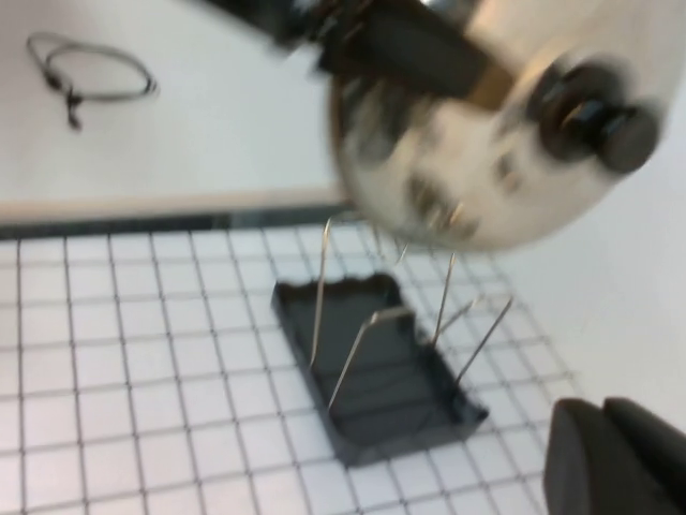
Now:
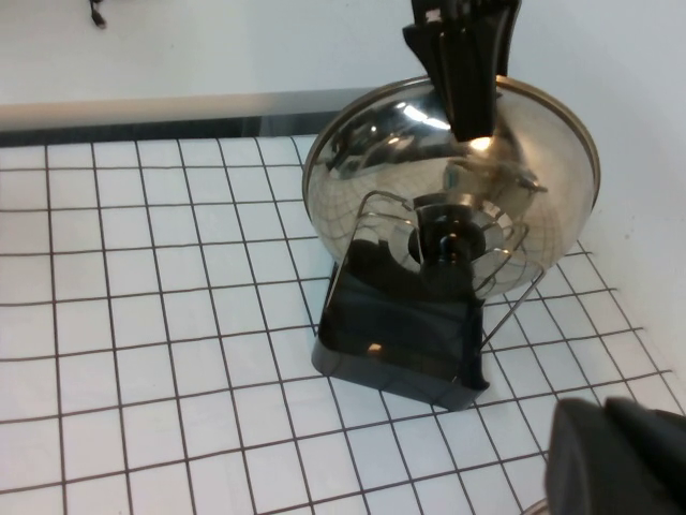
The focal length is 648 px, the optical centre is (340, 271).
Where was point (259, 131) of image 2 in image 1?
[231, 225]
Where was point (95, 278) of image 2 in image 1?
[62, 371]
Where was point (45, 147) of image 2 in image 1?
[18, 241]
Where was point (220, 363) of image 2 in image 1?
[187, 456]
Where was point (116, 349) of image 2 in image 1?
[80, 443]
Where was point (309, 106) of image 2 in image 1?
[278, 200]
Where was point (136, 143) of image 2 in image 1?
[109, 236]
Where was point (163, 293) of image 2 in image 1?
[131, 385]
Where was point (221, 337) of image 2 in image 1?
[188, 429]
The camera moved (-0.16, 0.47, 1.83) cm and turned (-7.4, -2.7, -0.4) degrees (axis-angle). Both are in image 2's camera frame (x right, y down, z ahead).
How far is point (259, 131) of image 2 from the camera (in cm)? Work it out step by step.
Match in image 1: (231, 225)
Lens distortion: small
Without the rotation = (231, 225) rotated by (7.4, 2.7, 0.4) degrees = (261, 140)
Parallax in y = 140 - 131 = 9 px, too small to triangulate
Depth ≈ 81.1 cm
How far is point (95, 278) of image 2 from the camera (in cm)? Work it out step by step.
Match in image 1: (62, 371)
Lens distortion: small
Without the rotation = (62, 371) rotated by (7.4, 2.7, 0.4) degrees = (100, 284)
Parallax in y = 284 - 278 = 6 px, too small to triangulate
Depth ≈ 54.1 cm
